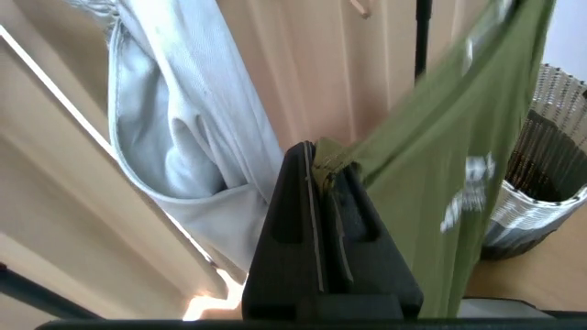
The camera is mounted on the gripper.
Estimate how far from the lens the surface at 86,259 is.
616 millimeters
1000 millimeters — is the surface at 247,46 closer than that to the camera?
yes
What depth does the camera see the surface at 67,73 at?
429 millimeters
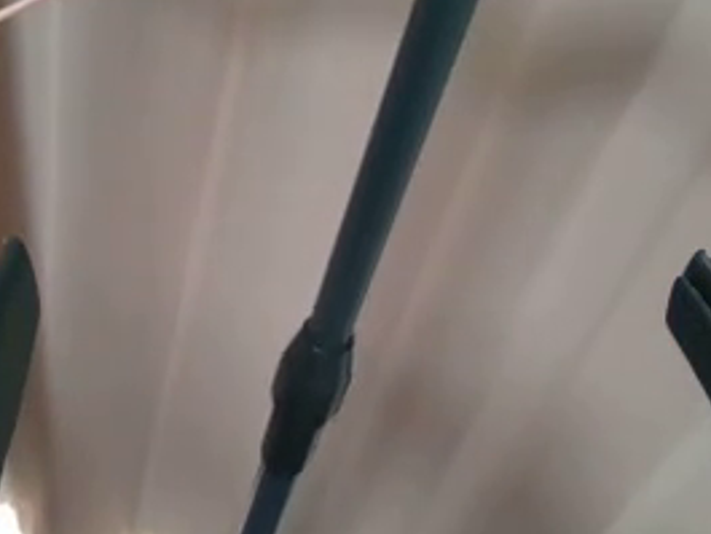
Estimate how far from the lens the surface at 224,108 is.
564 millimeters
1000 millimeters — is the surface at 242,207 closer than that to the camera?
yes
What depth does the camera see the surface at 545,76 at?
553 millimeters
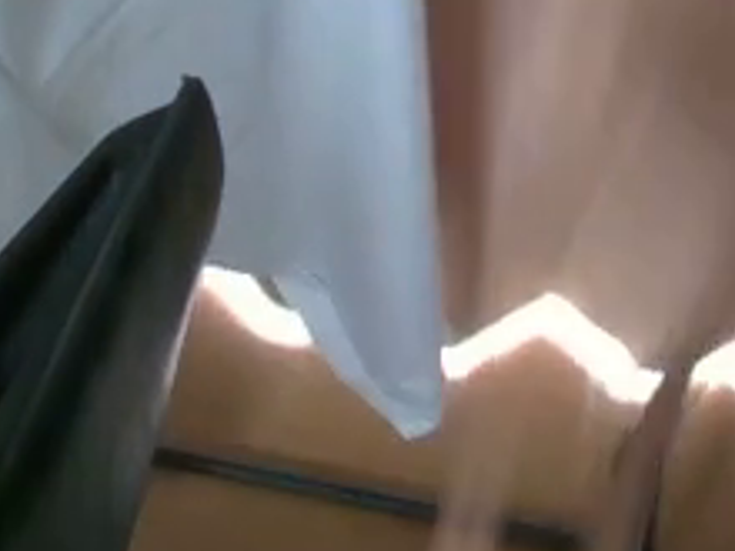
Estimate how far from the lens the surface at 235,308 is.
1021 millimeters
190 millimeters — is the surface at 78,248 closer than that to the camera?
yes
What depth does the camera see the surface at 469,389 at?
1001 millimeters
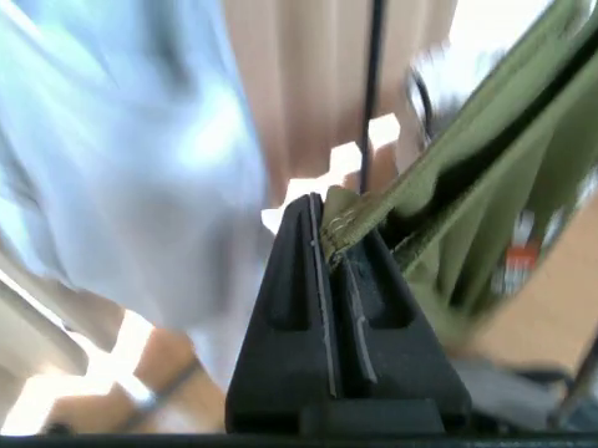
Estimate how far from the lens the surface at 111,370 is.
889 millimeters
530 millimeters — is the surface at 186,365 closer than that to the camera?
no
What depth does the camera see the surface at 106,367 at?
886 millimeters
